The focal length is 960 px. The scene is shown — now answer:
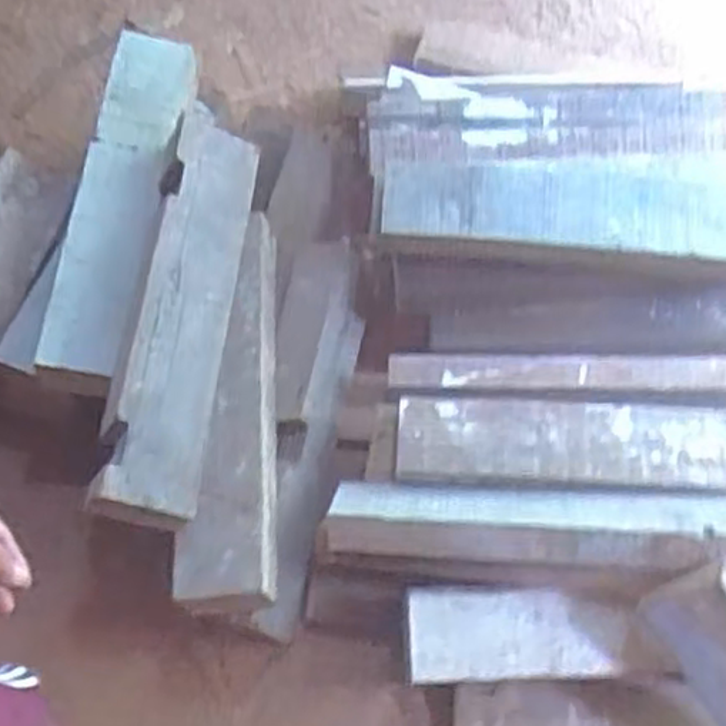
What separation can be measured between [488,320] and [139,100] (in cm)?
57.6

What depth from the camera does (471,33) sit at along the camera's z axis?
67.48 inches

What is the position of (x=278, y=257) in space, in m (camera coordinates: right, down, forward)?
(-0.114, -0.142, 1.302)

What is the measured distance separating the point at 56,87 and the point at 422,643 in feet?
3.595

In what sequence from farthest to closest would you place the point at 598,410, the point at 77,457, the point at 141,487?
1. the point at 77,457
2. the point at 598,410
3. the point at 141,487

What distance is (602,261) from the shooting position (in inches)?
50.02

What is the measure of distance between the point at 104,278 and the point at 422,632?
0.574 m

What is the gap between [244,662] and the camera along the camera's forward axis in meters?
1.222

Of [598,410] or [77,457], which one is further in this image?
[77,457]

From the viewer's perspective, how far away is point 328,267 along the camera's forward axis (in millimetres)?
1362

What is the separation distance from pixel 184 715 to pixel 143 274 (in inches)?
22.25

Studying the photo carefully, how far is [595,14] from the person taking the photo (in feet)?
5.986

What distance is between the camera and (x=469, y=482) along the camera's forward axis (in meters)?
1.163

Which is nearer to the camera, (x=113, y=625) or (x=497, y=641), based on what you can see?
(x=497, y=641)

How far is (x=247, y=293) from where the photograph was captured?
1.227 metres

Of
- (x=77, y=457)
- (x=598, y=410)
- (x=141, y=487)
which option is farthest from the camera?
(x=77, y=457)

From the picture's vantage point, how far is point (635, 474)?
1154 mm

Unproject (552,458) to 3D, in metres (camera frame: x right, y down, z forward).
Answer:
(0.232, 0.117, 1.167)

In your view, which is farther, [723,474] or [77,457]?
[77,457]

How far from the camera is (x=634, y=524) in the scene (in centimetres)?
109.8

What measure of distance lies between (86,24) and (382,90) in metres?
0.539

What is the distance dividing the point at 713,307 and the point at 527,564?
48.7cm

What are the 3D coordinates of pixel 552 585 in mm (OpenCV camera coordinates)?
(227, 267, 1133)
